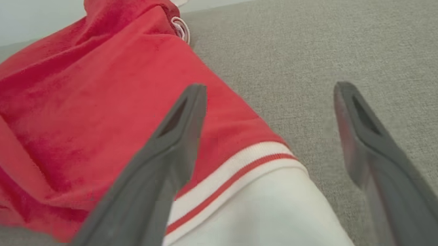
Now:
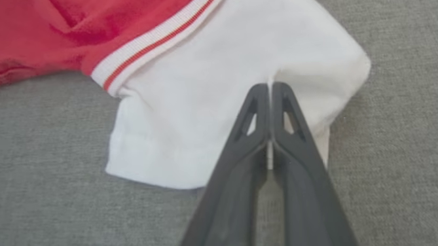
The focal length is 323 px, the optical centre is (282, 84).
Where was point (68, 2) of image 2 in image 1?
[65, 174]
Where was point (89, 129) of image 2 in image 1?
out of view
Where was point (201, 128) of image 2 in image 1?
out of view
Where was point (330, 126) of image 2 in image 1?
out of view
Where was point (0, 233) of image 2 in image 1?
out of view
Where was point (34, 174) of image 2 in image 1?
out of view
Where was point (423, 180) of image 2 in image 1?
out of view
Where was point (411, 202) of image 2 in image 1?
out of view
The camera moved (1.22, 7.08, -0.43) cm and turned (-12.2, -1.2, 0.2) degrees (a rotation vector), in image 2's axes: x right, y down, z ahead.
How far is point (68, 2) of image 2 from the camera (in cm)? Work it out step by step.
In image 1: (65, 174)
Lens distortion: small
With the camera's turn undone = (65, 174) rotated by (12.2, 1.2, -0.2) degrees = (82, 103)
Disparity in y = 103 - 2 = 101 px
Pixels from centre = 103 - 84 = 19 px
Depth = (focal length × move down - pixels from centre × move ahead) / disparity = (323 × 7.08 - 19 × (-0.43)) / 101 = (2286.84 - (-8.17)) / 101 = 2295.01 / 101 = 22.7 cm
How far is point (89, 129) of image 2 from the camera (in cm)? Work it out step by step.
In image 1: out of view, so can't triangulate
Estimated depth ≈ 16.4 cm
